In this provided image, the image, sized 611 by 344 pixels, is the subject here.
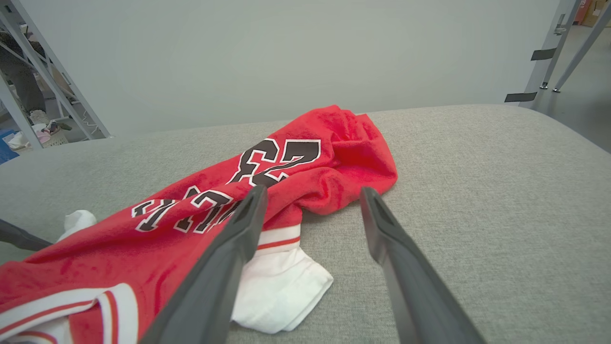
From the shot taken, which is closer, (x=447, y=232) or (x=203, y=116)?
(x=447, y=232)

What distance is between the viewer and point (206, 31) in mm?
513

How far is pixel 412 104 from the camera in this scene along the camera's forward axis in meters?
0.560

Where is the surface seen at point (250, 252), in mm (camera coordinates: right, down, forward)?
(-20, 30, 86)

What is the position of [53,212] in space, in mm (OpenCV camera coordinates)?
(-303, 49, 269)

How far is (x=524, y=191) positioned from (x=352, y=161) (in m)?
0.159

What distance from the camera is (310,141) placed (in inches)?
9.77

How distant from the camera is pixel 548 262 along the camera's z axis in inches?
6.21

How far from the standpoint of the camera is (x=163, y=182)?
0.932ft

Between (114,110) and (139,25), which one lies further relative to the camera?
(114,110)

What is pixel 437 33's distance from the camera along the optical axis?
461 mm

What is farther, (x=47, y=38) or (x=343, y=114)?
(x=47, y=38)

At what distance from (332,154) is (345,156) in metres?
0.014

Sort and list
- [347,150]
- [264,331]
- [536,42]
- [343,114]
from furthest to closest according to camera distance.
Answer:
[536,42] > [343,114] > [347,150] > [264,331]

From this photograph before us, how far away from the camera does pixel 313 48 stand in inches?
20.01

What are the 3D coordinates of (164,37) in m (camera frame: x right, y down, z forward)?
(-0.326, -0.312, 0.532)

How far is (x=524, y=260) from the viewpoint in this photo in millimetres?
161

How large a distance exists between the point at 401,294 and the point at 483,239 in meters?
0.158

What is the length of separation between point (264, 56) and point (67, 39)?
1.699 ft

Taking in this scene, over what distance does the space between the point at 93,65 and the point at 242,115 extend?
416 mm

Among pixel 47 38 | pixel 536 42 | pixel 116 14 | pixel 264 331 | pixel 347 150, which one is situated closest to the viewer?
pixel 264 331

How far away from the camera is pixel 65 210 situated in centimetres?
26.8

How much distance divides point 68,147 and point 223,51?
1.217ft
